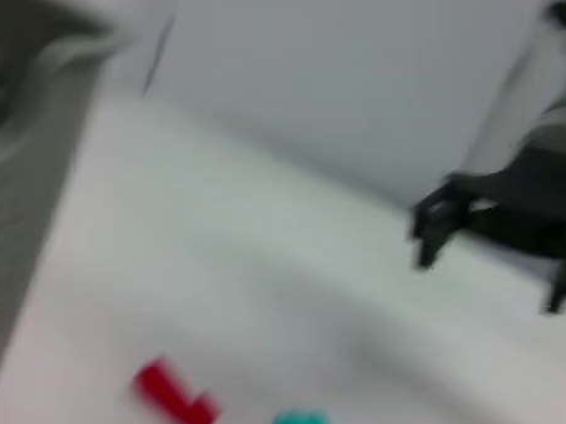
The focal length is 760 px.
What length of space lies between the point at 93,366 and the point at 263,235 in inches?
10.79

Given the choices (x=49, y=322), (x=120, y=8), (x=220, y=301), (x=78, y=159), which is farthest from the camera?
(x=120, y=8)

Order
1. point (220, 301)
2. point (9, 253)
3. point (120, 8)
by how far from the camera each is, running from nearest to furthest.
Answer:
point (9, 253), point (220, 301), point (120, 8)

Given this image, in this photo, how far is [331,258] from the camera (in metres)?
0.69

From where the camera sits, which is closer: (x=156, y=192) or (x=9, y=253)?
(x=9, y=253)

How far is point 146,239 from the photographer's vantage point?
57.9 centimetres

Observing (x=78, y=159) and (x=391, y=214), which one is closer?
(x=78, y=159)

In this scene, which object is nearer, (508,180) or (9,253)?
(9,253)

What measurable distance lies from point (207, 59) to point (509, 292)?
45.8 centimetres

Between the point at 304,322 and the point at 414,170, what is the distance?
41.2 cm

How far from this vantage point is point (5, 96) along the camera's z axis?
1.152 ft

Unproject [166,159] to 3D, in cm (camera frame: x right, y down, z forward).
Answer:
(-11.5, -5.2, 74.4)

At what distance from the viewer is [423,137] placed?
0.91 meters

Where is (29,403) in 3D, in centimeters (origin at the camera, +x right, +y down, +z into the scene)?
(-12.5, 9.5, 37.3)

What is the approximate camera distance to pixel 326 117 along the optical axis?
0.93 metres

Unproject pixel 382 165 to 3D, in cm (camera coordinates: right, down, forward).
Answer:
(12.2, -5.6, 92.9)

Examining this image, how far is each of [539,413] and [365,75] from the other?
463 mm

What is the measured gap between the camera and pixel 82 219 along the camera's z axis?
0.57 metres

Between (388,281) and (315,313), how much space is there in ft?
0.43

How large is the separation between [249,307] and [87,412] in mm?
181

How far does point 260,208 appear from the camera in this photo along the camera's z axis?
2.380 ft

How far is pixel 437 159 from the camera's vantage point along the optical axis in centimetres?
91.0

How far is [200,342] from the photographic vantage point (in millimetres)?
480
